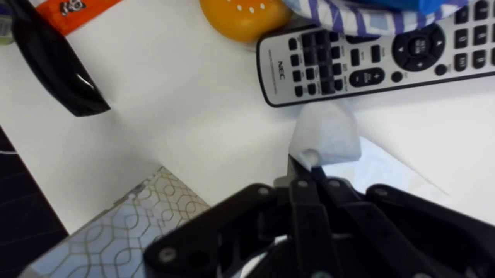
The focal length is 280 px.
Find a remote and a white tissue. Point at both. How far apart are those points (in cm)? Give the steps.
Remote: at (375, 57), depth ≈ 18.6 cm
White tissue: at (326, 133), depth ≈ 15.5 cm
Offset across the image ≈ 6.5 cm
Depth offset = 18.6 - 15.5 = 3.1 cm
Straight-line distance = √(offset across the image² + depth offset²) = √(6.5² + 3.1²) = 7.2 cm
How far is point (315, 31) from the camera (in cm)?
18.8
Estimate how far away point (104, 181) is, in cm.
27.5
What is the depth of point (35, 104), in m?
0.260
